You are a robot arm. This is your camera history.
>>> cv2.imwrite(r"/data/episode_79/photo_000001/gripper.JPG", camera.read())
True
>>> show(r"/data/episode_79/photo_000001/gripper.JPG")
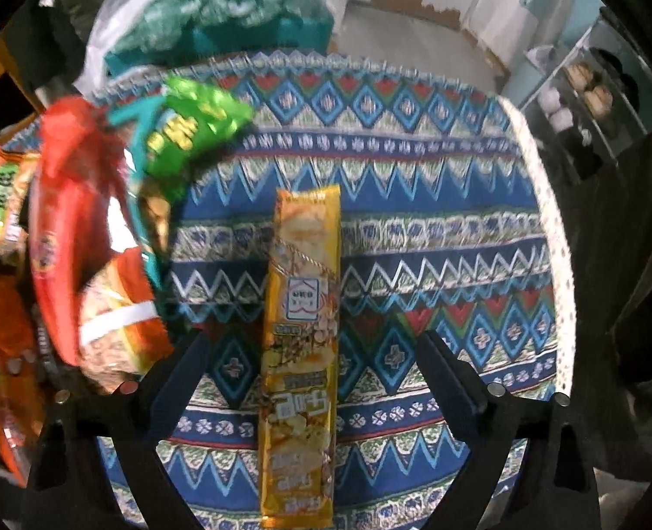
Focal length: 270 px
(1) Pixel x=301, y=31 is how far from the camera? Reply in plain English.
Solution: Its depth is about 27.0 cm.
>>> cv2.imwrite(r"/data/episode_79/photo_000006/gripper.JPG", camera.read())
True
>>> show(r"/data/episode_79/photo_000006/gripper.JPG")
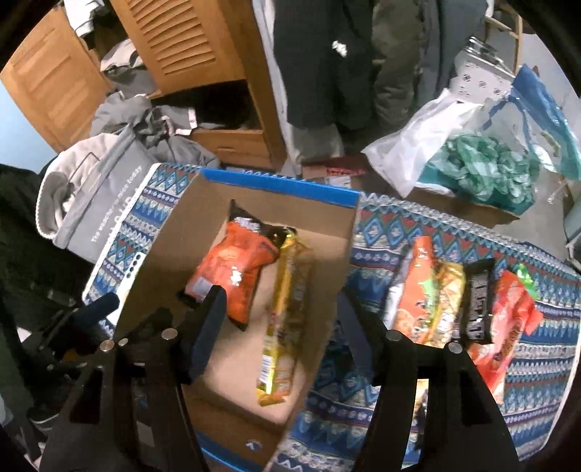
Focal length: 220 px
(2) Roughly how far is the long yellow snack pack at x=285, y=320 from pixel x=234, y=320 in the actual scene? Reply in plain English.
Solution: 7.3 cm or so.
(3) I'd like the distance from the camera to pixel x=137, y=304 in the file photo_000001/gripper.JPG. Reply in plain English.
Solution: Approximately 11.9 cm.
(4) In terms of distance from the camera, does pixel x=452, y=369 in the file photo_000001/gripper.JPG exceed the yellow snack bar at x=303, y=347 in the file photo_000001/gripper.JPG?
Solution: no
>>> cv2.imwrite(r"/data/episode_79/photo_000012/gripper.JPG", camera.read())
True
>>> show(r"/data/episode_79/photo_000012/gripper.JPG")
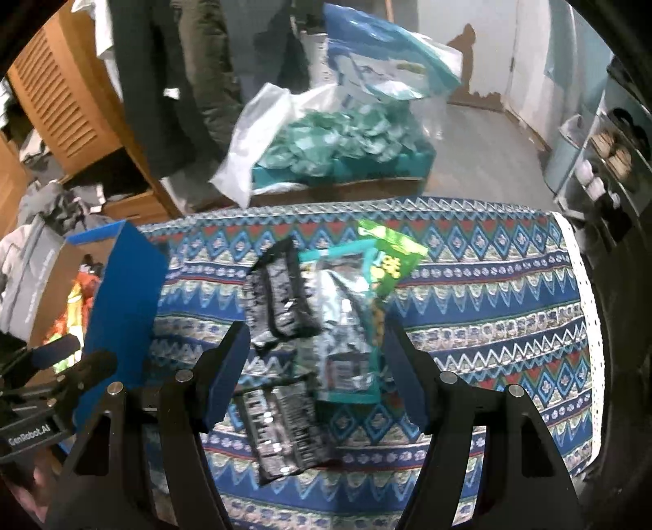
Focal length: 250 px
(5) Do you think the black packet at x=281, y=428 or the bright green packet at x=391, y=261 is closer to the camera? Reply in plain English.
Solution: Going with the black packet.
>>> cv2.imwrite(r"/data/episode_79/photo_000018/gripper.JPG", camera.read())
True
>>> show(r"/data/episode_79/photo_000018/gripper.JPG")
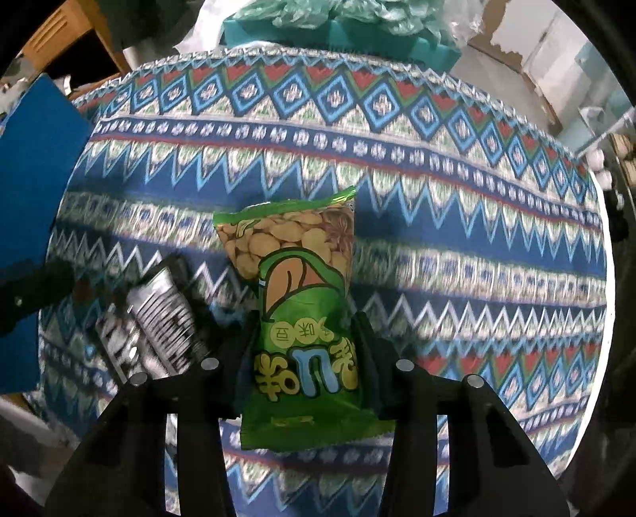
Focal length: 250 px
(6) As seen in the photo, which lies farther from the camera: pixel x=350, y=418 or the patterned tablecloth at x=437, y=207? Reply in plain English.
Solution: The patterned tablecloth at x=437, y=207 is farther.
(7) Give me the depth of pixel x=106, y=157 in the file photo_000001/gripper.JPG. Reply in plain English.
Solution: About 10.9 cm.
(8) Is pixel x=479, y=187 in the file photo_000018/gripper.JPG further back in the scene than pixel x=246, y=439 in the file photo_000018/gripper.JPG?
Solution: yes
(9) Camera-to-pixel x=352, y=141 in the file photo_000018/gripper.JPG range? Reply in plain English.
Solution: 15.9 cm.
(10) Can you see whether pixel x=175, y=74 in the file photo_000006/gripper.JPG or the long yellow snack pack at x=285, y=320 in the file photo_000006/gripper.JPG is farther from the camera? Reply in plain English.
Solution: Pixel x=175, y=74 in the file photo_000006/gripper.JPG sits farther back.
